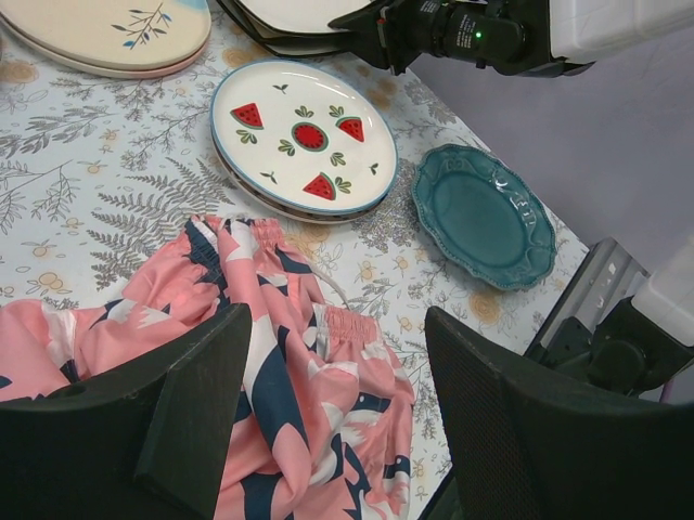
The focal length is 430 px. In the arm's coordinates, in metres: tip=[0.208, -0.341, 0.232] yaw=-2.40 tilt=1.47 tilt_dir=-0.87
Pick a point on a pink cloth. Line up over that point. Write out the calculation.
Pink cloth: at (319, 449)
Going straight down, the gripper lands at: (261, 392)
Gap right in the picture ≈ 0.041 m
Gap up in the picture ≈ -0.023 m
Picture right, in the arm's axes = (cos(yaw), sin(yaw)) = (cos(-2.40), sin(-2.40)) = (-0.737, -0.675)
Picture up, in the arm's axes = (-sin(yaw), cos(yaw)) = (0.675, -0.737)
Move = gap right × picture right + gap up × picture up = 0.041 × (-0.737, -0.675) + (-0.023) × (0.675, -0.737) = (-0.046, -0.011) m
Target = tip + move = (0.208, -0.341) + (-0.046, -0.011) = (0.162, -0.352) m
Distance to move = √((-0.046)² + (-0.011)²) = 0.047 m
Lined up to begin with (within 0.02 m)? 0.047 ≥ 0.02, so no
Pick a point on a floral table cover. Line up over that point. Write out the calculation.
Floral table cover: at (110, 163)
Going straight down, the gripper lands at: (261, 392)
Gap right in the picture ≈ -0.136 m
Gap up in the picture ≈ 0.213 m
Picture right, in the arm's axes = (cos(yaw), sin(yaw)) = (cos(-2.40), sin(-2.40)) = (-0.737, -0.675)
Picture up, in the arm's axes = (-sin(yaw), cos(yaw)) = (0.675, -0.737)
Move = gap right × picture right + gap up × picture up = -0.136 × (-0.737, -0.675) + 0.213 × (0.675, -0.737) = (0.244, -0.065) m
Target = tip + move = (0.208, -0.341) + (0.244, -0.065) = (0.452, -0.406) m
Distance to move = √(0.244² + (-0.065)²) = 0.253 m
Lined up to begin with (within 0.02 m)? 0.253 ≥ 0.02, so no
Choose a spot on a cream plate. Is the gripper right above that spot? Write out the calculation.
Cream plate: at (124, 35)
Going straight down, the gripper lands at: (261, 392)
Gap right in the picture ≈ -0.165 m
Gap up in the picture ≈ 0.364 m
Picture right, in the arm's axes = (cos(yaw), sin(yaw)) = (cos(-2.40), sin(-2.40)) = (-0.737, -0.675)
Picture up, in the arm's axes = (-sin(yaw), cos(yaw)) = (0.675, -0.737)
Move = gap right × picture right + gap up × picture up = -0.165 × (-0.737, -0.675) + 0.364 × (0.675, -0.737) = (0.367, -0.157) m
Target = tip + move = (0.208, -0.341) + (0.367, -0.157) = (0.575, -0.498) m
Distance to move = √(0.367² + (-0.157)²) = 0.399 m
Lined up (within 0.02 m)? 0.399 ≥ 0.02, so no
